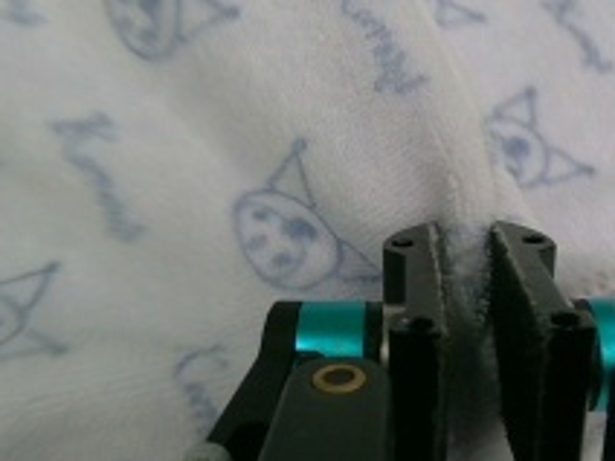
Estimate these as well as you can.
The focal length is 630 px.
How far is the spot at (471, 404) from where the picture was taken, in cm? Answer in a sentence.
=> The estimated depth of the spot at (471, 404) from the camera is 9.8 cm.
what is distance of the towel at (143, 126) to the camera
In cm, please. Answer in a sentence.
=> The range from the camera to the towel at (143, 126) is 14.3 cm.
How much distance separates the camera from the spot at (442, 407), in cm? Answer in a sentence.
=> The distance from the camera to the spot at (442, 407) is 7.8 cm.
Estimate how far the spot at (134, 273) lies from the towel at (143, 126) in the physical scene. In cm, please. Answer in a sentence.
=> As the crow flies, the towel at (143, 126) to the spot at (134, 273) is 3.7 cm.
Depth to the spot at (361, 210), please. In cm, please. Answer in a sentence.
=> The camera's distance to the spot at (361, 210) comes out to 12.1 cm.
